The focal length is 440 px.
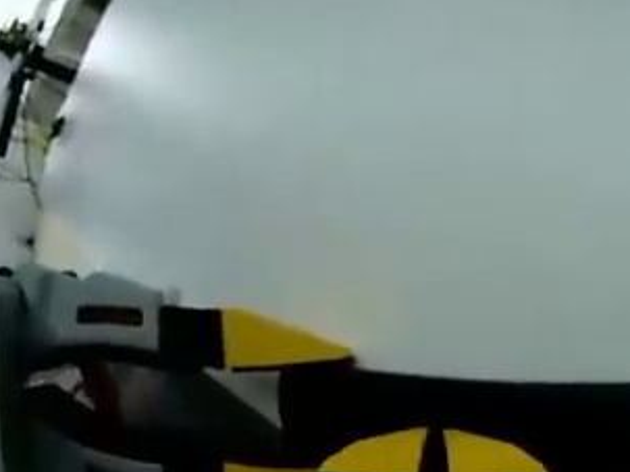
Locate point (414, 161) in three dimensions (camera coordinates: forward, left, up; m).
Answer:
(0.168, -0.039, 0.029)

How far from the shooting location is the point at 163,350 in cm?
14.7

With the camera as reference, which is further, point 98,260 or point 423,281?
point 98,260

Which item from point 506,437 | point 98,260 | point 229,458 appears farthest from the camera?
point 98,260

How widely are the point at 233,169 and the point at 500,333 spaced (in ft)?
0.56

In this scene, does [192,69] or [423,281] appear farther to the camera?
[192,69]

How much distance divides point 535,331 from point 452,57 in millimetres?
114

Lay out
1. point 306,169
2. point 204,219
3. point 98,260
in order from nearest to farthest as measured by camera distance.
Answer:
1. point 306,169
2. point 204,219
3. point 98,260

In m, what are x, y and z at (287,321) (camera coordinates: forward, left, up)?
(0.196, 0.013, -0.038)

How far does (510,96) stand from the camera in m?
0.14

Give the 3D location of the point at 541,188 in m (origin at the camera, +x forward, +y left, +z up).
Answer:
(0.131, -0.074, 0.016)

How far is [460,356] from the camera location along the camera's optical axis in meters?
0.14

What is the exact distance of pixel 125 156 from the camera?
1.237 ft

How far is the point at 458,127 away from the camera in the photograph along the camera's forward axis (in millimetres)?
157

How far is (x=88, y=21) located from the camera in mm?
1792

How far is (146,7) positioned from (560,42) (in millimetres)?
515

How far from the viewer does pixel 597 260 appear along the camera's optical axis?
11.5 centimetres

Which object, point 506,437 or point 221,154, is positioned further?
point 221,154

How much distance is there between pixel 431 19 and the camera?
17.6 centimetres

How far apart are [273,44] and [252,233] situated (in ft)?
0.39

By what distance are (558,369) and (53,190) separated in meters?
0.68

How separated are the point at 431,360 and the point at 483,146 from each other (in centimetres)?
8.0

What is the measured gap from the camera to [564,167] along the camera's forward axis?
12.7 centimetres
